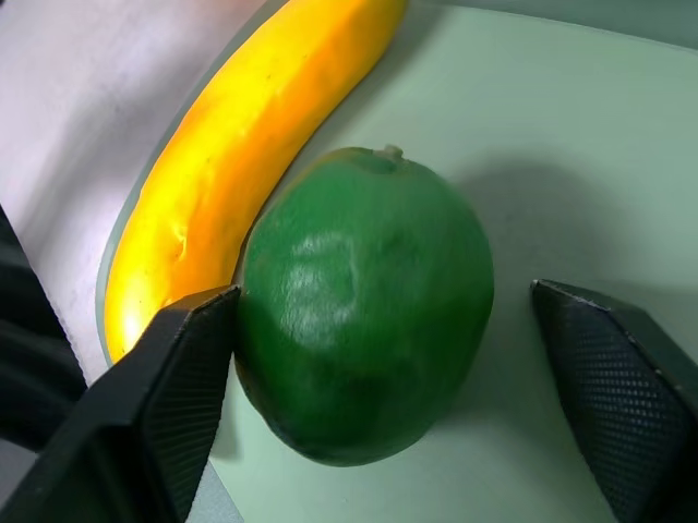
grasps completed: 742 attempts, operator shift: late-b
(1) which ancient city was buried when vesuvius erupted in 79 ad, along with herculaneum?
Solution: pompeii
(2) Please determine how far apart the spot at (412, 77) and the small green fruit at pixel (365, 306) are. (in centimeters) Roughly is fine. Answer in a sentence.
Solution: The distance from the spot at (412, 77) to the small green fruit at pixel (365, 306) is 10 centimetres.
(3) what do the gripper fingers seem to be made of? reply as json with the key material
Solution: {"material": "rubber or plastic"}
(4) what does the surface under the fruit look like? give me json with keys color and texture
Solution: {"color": "pale green", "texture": "smooth"}
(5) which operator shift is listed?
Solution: late-b
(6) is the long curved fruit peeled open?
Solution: no, it's still whole.
